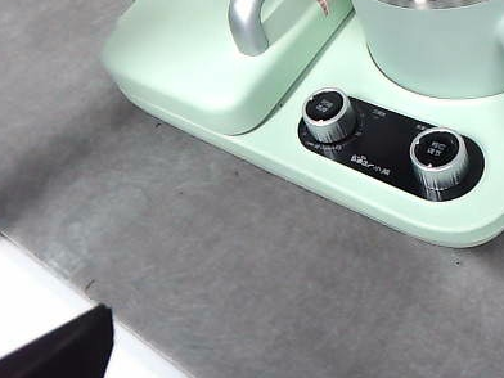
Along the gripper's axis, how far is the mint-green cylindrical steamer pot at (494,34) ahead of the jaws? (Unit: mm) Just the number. 235
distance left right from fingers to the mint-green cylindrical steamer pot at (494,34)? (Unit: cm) 9.5 to the right
